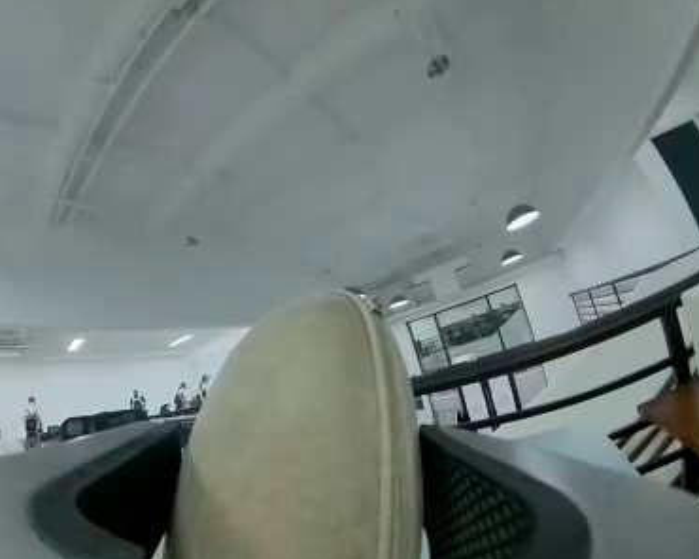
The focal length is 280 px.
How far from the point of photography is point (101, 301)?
278.2 centimetres

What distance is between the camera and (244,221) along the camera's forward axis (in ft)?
12.64

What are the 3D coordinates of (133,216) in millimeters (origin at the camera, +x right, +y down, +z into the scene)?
(-2687, -841, 2938)

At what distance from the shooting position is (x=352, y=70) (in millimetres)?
2297

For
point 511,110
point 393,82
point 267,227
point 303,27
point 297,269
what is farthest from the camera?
point 297,269

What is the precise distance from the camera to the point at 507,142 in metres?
3.58

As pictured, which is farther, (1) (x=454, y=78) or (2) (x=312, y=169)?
(2) (x=312, y=169)

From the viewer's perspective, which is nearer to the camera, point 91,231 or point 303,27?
point 303,27

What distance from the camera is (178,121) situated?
6.987ft

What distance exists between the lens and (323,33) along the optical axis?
189.2 centimetres

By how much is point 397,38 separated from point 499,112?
1.68m

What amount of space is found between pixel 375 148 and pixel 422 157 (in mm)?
717

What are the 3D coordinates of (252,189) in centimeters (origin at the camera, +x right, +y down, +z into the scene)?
(-118.8, -113.7, 334.5)

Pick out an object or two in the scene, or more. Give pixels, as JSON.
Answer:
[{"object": "tall beige case", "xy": [297, 522]}]

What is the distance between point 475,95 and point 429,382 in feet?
10.39

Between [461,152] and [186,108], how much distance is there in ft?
10.88

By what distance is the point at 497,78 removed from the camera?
261.7 centimetres

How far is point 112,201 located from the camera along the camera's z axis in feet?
8.39
